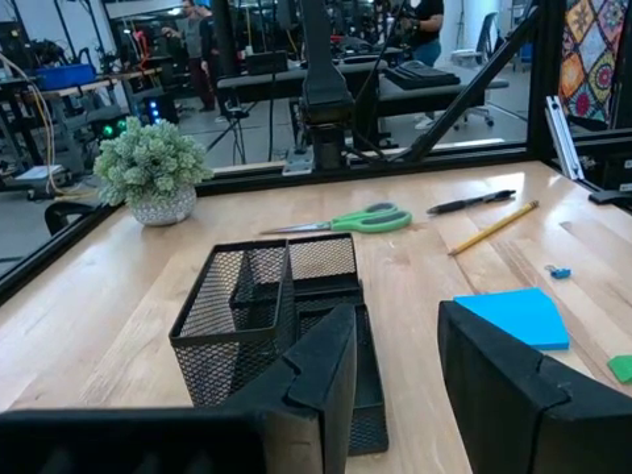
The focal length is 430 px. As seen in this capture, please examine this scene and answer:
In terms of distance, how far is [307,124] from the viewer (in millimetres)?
715

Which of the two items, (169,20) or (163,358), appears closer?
(163,358)

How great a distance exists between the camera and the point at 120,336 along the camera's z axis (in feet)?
1.32

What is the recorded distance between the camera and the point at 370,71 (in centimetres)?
112.6

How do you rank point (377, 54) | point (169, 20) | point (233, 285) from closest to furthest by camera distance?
point (233, 285)
point (377, 54)
point (169, 20)

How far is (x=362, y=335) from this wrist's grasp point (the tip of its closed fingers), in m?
0.25

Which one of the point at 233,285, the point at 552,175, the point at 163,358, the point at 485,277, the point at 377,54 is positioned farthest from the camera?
the point at 377,54

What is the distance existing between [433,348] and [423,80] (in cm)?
101.1

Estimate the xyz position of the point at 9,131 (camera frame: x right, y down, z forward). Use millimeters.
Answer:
(-2755, -958, 4096)

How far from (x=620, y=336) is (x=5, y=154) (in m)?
5.15

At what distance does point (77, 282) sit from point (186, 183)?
184 mm

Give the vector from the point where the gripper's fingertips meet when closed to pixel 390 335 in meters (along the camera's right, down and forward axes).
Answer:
(0.042, 0.061, 0.242)

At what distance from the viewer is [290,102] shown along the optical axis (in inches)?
51.49

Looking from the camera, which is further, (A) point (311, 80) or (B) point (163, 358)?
(A) point (311, 80)

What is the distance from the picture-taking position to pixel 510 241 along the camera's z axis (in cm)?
46.3

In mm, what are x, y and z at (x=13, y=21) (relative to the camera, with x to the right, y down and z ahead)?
(-2837, -2032, 4286)

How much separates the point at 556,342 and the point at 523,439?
11.31 inches

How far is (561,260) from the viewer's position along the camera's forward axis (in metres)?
0.41

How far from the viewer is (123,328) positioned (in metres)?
0.41

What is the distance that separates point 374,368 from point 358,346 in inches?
1.07

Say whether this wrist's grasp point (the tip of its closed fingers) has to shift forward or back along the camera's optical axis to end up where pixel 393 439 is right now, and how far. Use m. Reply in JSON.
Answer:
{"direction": "forward", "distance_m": 0.153}

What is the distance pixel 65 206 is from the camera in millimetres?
679

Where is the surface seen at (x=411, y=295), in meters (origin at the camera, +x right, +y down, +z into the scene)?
(0.091, 0.056, 0.397)

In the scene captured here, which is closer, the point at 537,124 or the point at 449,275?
the point at 449,275

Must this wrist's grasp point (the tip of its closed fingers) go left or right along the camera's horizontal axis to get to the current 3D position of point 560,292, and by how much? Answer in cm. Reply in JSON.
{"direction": "right", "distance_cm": 20.2}

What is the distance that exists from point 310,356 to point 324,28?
0.67 meters

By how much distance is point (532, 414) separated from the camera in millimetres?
58
